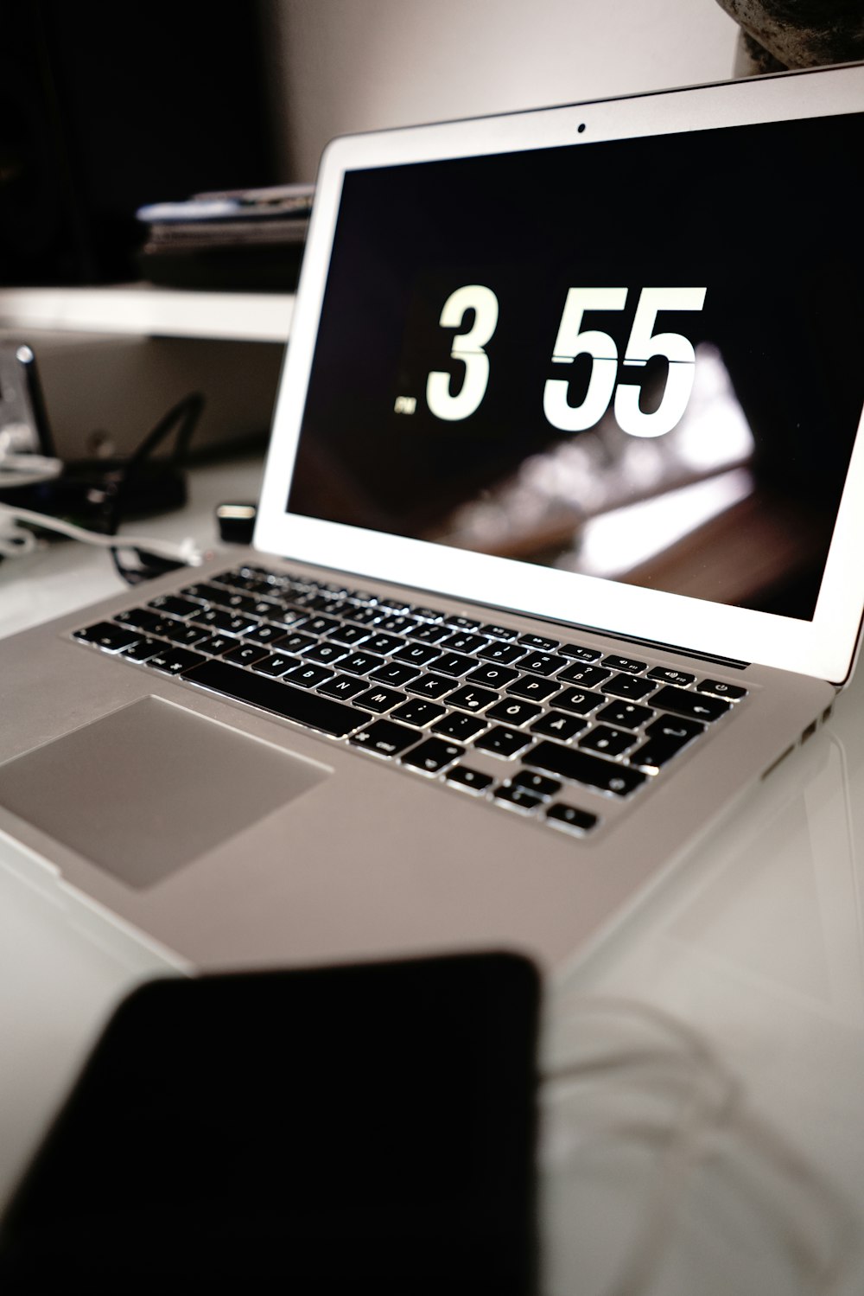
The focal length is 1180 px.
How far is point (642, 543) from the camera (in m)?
0.534
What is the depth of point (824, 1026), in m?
0.368
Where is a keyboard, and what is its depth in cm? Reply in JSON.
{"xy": [430, 690], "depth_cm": 49.7}
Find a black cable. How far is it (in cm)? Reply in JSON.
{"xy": [132, 469], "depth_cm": 77.5}
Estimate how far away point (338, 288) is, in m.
0.653
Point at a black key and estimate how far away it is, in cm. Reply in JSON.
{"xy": [277, 698], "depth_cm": 50.5}
